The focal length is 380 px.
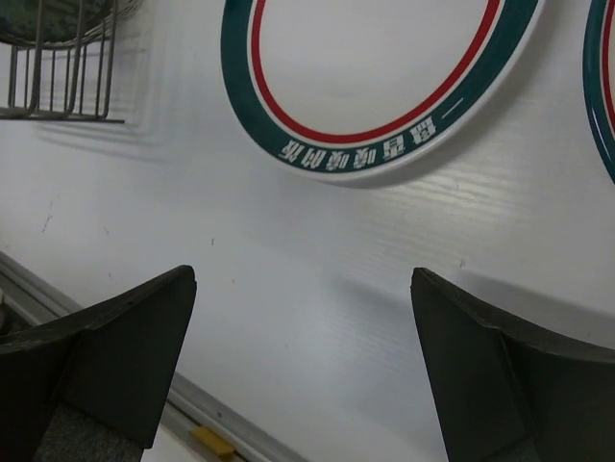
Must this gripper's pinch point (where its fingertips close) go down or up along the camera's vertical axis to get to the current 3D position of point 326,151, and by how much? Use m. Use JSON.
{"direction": "up", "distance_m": 0.060}

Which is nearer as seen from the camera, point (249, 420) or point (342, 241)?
point (342, 241)

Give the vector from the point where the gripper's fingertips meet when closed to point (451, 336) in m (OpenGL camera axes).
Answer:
(0.044, -0.011, 0.044)

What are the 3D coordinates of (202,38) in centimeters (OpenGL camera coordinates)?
(-8.2, 13.7, -27.1)

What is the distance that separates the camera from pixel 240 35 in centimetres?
23.4

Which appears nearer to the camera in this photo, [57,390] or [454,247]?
[57,390]

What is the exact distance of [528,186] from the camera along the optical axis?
15.6cm

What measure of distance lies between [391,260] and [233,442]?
0.557 feet

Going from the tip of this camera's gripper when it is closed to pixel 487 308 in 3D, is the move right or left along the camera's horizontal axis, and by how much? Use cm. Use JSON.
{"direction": "right", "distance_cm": 5.1}

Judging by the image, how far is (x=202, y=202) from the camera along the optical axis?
0.886ft

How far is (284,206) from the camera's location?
229 mm

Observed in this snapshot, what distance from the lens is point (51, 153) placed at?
0.405 metres

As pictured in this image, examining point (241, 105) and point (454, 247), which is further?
point (241, 105)

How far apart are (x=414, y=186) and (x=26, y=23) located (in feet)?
1.050

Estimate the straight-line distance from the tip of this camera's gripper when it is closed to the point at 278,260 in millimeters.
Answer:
84

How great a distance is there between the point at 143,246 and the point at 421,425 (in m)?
0.246

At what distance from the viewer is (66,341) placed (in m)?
0.077

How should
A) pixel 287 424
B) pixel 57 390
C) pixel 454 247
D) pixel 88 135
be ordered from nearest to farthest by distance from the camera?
pixel 57 390 → pixel 454 247 → pixel 287 424 → pixel 88 135

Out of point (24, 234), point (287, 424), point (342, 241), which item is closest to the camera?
point (342, 241)

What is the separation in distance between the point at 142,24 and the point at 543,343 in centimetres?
36.0

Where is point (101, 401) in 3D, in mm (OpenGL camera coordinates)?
(-49, -40, -86)

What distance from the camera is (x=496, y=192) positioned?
0.536ft

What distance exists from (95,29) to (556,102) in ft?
1.121

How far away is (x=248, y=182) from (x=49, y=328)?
169 mm

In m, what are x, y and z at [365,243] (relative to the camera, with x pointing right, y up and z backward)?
(0.026, -0.008, -0.198)

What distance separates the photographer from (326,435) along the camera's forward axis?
21.2 cm

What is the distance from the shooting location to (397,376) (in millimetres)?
189
